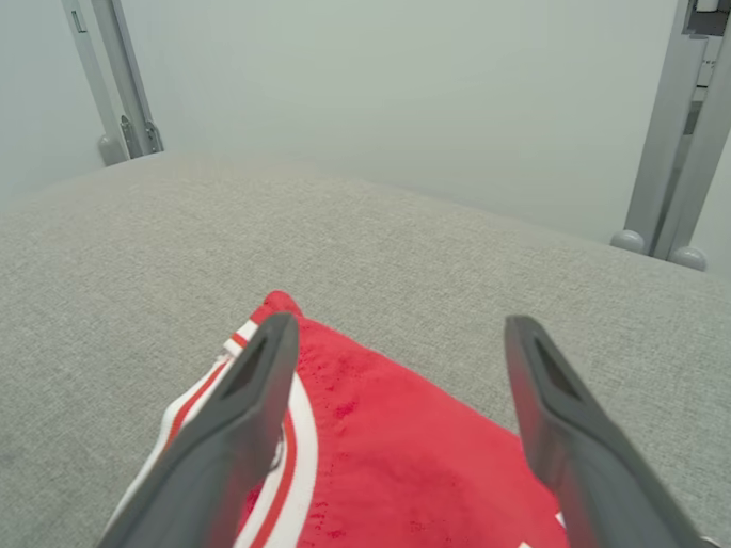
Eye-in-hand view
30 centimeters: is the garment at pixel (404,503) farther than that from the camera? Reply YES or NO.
NO.
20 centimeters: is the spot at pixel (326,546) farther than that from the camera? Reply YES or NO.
NO.
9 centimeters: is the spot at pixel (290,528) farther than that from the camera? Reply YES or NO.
YES.
